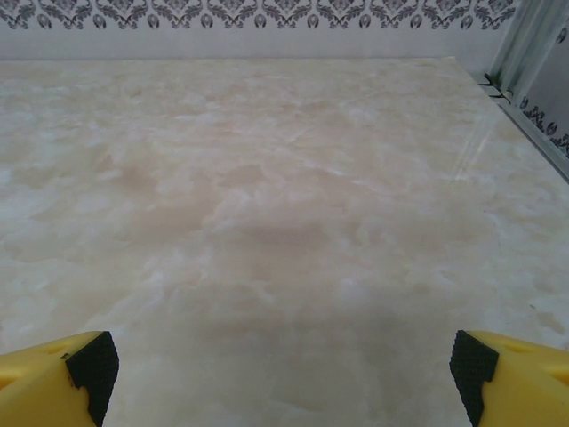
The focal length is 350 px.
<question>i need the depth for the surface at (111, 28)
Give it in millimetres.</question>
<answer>391</answer>
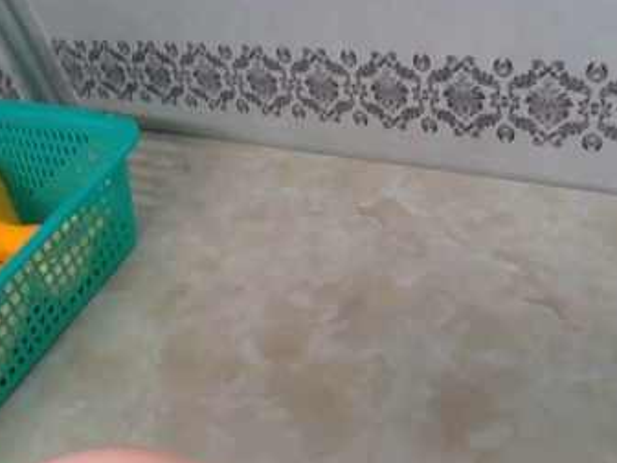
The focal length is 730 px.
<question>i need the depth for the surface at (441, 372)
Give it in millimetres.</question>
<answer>467</answer>
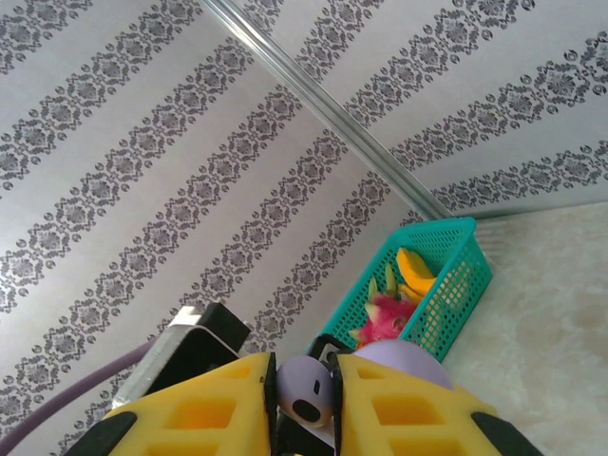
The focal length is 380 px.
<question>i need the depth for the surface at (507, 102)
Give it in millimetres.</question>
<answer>530</answer>
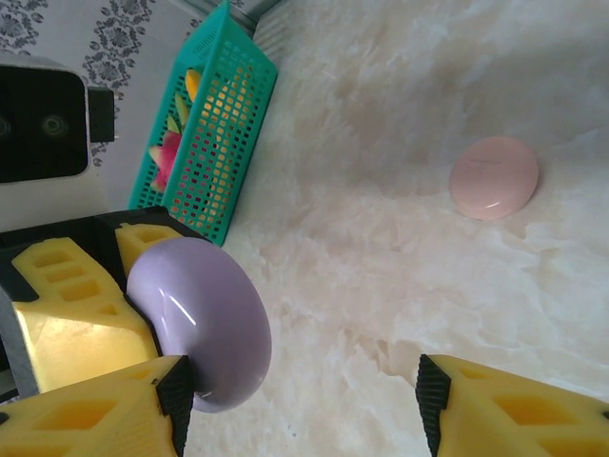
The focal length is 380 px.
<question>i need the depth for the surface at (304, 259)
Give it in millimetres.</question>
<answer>367</answer>
